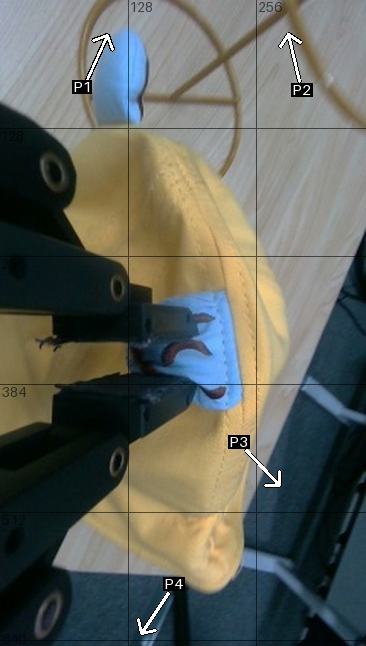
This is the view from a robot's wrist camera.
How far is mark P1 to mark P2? 21.8 cm
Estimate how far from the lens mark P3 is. 145.1 cm
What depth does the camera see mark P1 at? 25.2 cm
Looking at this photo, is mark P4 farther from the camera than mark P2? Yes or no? yes
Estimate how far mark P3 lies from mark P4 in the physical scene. 74.0 cm
